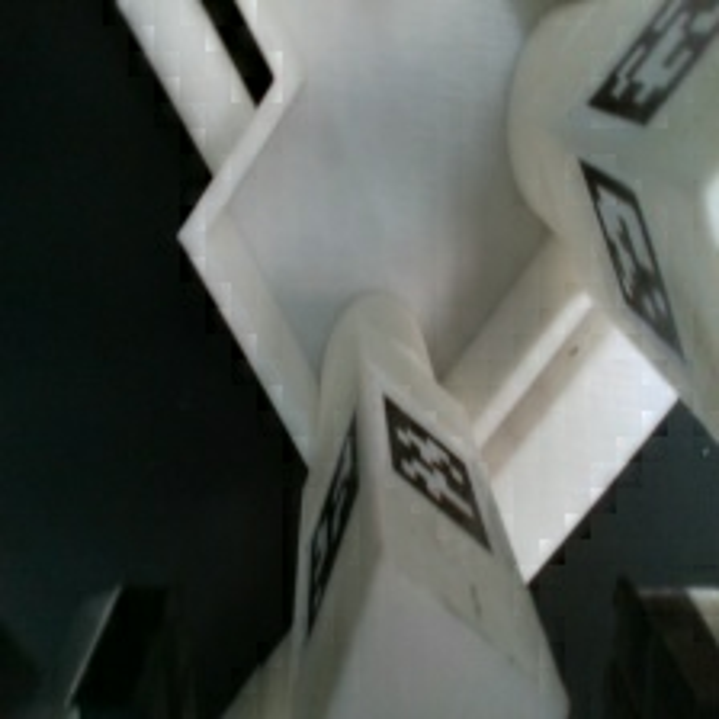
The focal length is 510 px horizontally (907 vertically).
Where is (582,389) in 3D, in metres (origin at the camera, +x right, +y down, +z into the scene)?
(0.055, 0.005, 0.129)

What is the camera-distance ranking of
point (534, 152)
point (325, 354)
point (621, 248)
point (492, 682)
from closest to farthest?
point (492, 682) < point (621, 248) < point (534, 152) < point (325, 354)

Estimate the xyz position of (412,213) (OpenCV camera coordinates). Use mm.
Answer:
(14, -23, 145)

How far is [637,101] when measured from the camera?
82 millimetres

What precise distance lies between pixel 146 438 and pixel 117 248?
0.033m

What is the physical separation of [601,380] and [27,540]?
17.2 centimetres

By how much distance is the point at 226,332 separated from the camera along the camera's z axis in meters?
0.150

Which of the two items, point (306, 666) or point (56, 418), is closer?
point (306, 666)

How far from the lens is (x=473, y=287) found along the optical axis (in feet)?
0.492

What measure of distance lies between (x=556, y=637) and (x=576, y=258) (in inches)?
3.52

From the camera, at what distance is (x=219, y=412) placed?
155mm

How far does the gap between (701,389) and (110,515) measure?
0.513 ft

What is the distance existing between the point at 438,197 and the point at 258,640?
3.97 inches

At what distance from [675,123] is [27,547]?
0.182 metres

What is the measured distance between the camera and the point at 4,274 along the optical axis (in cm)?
14.4

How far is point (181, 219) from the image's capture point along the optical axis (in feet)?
0.471

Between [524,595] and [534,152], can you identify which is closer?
[524,595]

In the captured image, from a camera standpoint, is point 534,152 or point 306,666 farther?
point 534,152

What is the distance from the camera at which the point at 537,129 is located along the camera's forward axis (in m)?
0.114

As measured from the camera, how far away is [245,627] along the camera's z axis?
0.555 ft

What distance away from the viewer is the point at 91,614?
0.074 meters

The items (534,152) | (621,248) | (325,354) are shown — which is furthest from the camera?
(325,354)

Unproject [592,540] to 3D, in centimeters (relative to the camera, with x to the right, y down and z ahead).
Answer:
(7.6, 3.5, 17.0)
